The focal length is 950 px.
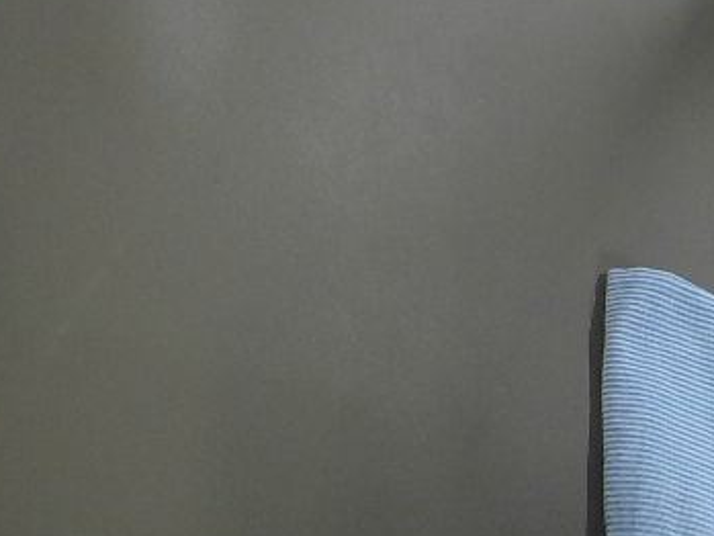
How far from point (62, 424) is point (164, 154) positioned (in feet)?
0.334

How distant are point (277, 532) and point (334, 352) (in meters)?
0.066

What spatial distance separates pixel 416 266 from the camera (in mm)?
366

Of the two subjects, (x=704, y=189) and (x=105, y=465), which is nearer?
(x=105, y=465)

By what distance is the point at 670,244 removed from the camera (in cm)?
43.8

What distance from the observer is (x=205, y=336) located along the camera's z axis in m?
0.315

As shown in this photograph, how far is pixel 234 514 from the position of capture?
30.0 centimetres

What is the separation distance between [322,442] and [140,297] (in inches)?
3.10

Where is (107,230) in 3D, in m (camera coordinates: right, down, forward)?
(-0.083, -0.013, 0.310)

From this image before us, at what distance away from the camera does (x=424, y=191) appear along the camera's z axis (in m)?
0.381

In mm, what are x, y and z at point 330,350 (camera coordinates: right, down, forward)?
(-9, 29, 336)

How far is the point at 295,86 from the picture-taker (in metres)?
0.367

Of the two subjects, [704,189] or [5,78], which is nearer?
[5,78]

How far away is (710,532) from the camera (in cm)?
38.6

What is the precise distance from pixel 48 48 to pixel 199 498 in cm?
16.1

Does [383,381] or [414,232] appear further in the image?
[414,232]

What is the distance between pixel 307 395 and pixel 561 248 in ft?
0.456

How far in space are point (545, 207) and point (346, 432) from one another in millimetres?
141

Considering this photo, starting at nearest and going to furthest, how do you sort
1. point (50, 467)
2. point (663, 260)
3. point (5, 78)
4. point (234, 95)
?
point (50, 467)
point (5, 78)
point (234, 95)
point (663, 260)

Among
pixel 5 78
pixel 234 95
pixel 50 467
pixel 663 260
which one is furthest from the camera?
pixel 663 260

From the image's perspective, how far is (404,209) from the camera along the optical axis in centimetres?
37.3

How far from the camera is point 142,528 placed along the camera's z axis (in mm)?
284

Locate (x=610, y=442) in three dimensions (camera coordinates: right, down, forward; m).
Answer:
(0.098, 0.068, 0.382)
